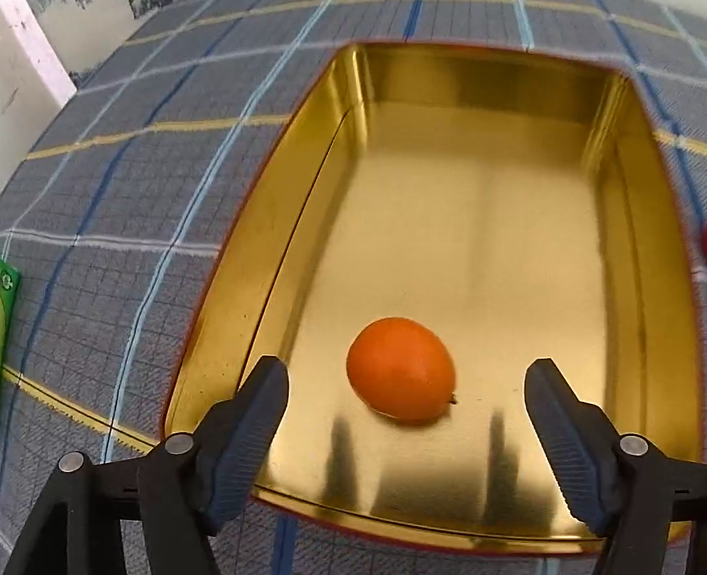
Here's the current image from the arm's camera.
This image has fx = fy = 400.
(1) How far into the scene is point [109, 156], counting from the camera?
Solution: 0.286 metres
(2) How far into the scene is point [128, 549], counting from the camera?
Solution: 0.143 metres
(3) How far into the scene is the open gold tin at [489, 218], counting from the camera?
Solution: 0.193 metres
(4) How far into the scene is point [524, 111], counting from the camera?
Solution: 0.218 metres
